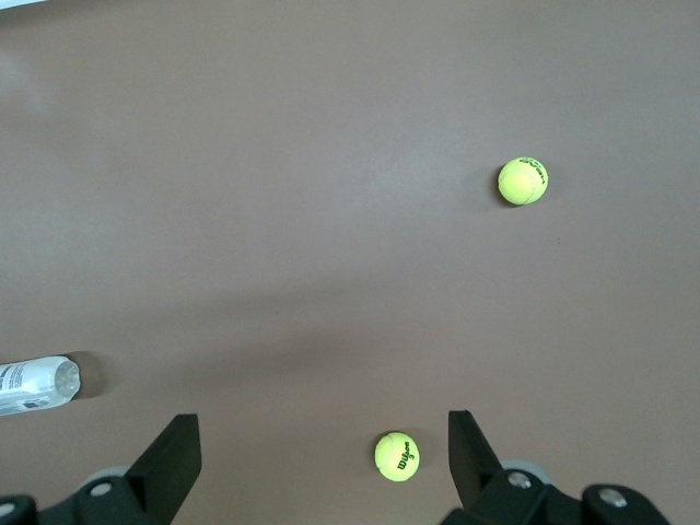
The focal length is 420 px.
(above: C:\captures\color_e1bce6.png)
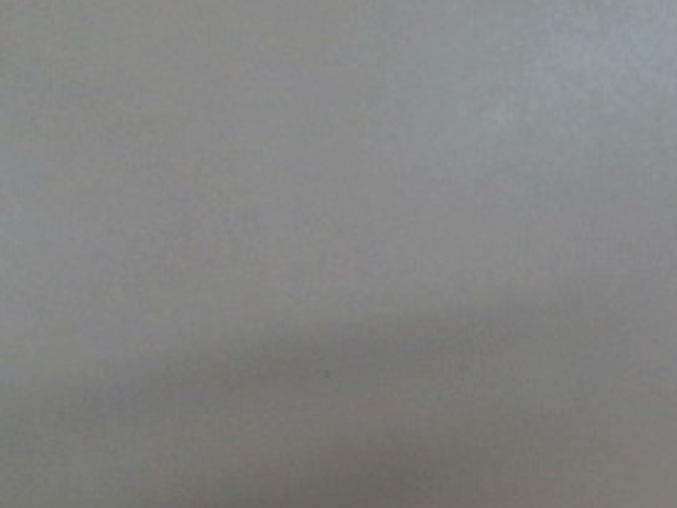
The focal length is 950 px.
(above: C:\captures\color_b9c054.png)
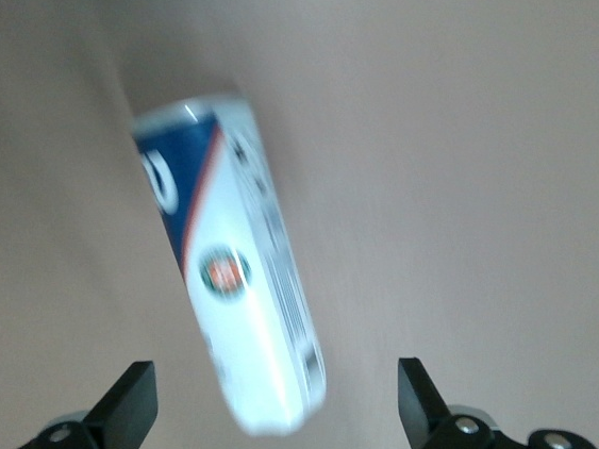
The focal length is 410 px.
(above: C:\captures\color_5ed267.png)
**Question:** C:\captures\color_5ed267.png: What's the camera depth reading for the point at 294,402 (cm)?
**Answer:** 23 centimeters.

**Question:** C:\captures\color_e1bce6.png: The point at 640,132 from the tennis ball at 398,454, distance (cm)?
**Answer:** 60 centimeters.

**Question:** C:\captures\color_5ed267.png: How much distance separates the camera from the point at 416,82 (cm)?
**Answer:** 29 centimeters.

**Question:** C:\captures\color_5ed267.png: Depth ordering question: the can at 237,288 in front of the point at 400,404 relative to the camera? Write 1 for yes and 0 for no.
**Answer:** 0

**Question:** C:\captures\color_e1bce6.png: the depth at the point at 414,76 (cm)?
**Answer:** 62 centimeters.

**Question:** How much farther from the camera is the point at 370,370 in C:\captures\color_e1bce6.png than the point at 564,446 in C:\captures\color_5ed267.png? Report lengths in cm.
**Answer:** 58 centimeters.

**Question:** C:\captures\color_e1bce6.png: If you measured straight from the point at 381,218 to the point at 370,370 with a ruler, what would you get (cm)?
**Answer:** 24 centimeters.

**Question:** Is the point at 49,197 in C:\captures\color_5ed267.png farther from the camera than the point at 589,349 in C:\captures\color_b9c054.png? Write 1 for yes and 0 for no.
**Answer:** 0

